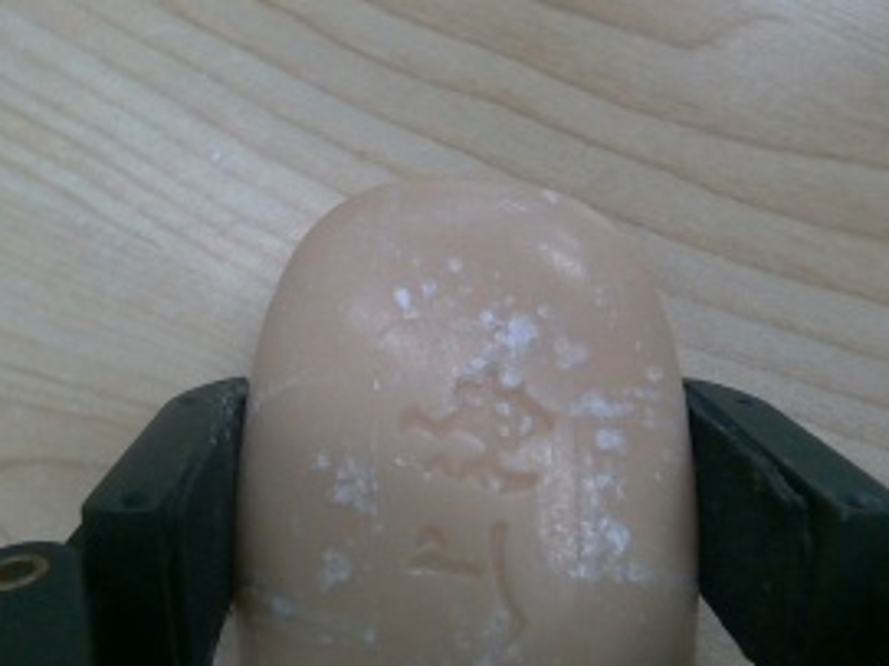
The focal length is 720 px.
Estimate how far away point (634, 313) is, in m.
0.078
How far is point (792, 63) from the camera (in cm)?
12.1
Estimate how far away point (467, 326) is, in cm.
7.3
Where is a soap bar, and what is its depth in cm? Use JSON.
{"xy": [467, 592], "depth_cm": 6.7}
